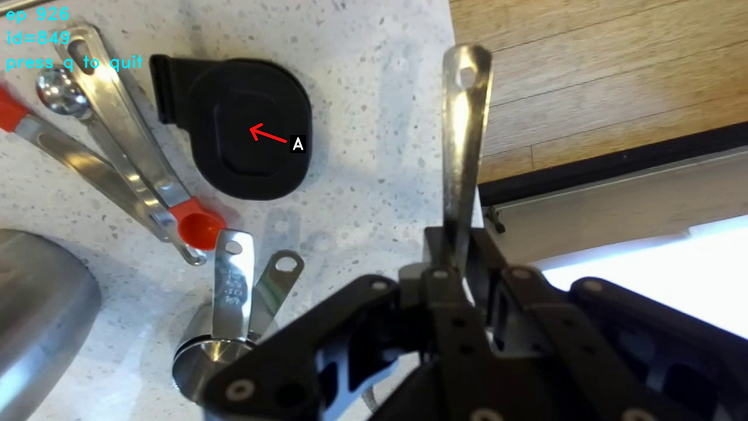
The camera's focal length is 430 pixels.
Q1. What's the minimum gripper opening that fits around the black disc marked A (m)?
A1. 0.058 m

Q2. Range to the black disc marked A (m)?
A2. 0.188 m

